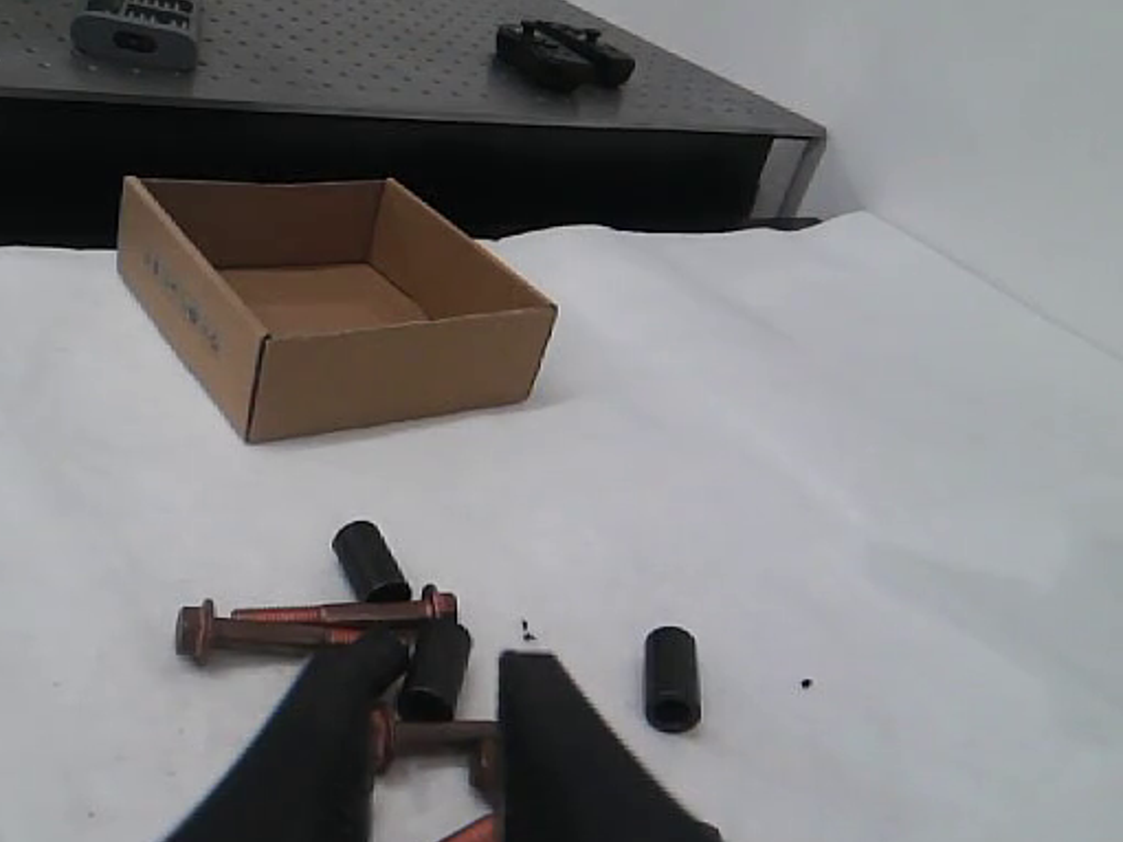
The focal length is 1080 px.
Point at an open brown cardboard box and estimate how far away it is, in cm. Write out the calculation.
Pixel: (403, 366)
Endpoints: (144, 309), (558, 316)
Span in the image = √((558 - 144)² + (316 - 309)²) = 414 px
True span ≈ 18.5 cm
Depth = focal length × true span / span in the image = 1080 × 18.5 / 414 = 48.3 cm
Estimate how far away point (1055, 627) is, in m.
0.452
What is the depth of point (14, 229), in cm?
57.3
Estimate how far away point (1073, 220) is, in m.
0.750
